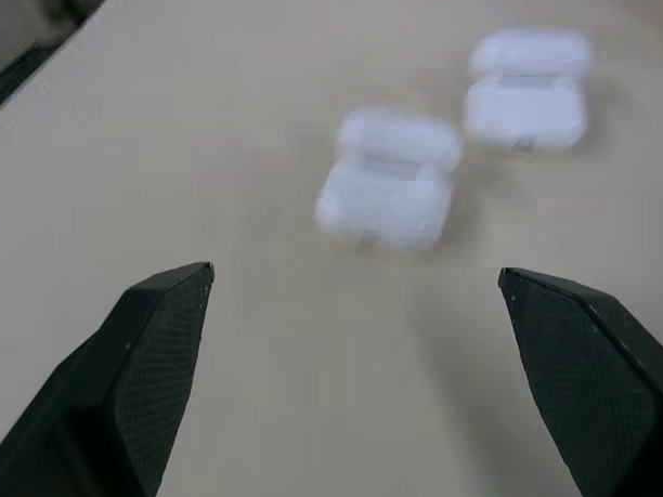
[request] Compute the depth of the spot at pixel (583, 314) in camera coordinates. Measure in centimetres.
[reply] 7.1 centimetres
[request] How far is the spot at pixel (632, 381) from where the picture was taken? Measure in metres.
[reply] 0.060 metres
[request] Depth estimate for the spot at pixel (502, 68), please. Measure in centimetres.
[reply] 21.3 centimetres
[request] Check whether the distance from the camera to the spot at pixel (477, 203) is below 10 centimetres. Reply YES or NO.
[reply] NO
